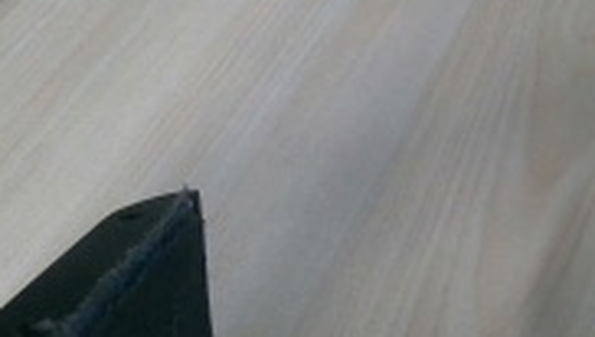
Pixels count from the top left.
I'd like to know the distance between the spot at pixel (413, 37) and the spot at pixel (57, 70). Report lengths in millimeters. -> 93 mm
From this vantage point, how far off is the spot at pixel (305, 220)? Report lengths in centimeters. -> 16.5 cm
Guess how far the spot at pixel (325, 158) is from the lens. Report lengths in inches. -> 6.9 in
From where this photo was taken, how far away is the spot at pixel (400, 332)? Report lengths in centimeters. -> 14.8 cm
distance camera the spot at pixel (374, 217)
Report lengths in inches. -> 6.5 in
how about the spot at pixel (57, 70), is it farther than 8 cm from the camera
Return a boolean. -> True
